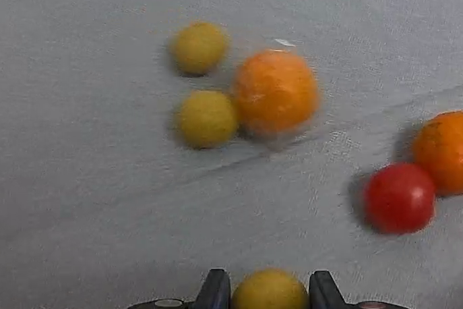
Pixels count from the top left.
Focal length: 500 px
How wide do my fingers need to spread to hold the tomato located at column 400, row 192?
(A) 10.4 cm (B) 5.6 cm (C) 3.0 cm (D) 1.6 cm
C
What's the z-distance of the tomato located at column 400, row 192 from the camera?
(A) 40.2 cm (B) 20.0 cm
B
